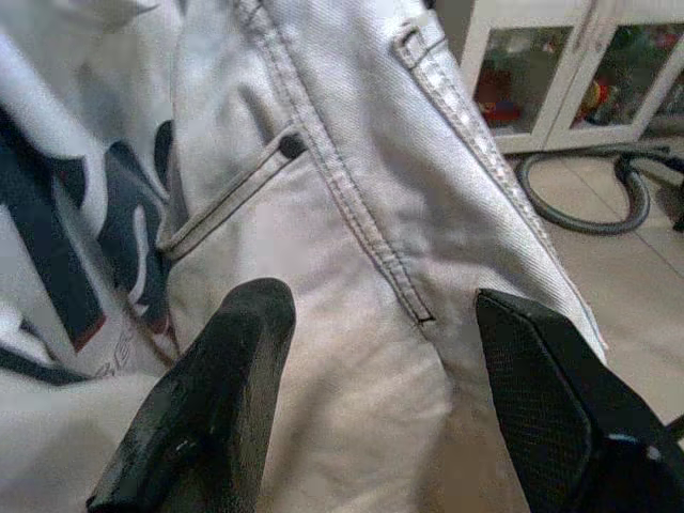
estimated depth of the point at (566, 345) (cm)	7.3
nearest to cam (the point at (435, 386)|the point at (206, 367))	point at (206, 367)
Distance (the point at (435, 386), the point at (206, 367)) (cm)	10.3
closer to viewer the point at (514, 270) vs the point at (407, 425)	point at (514, 270)
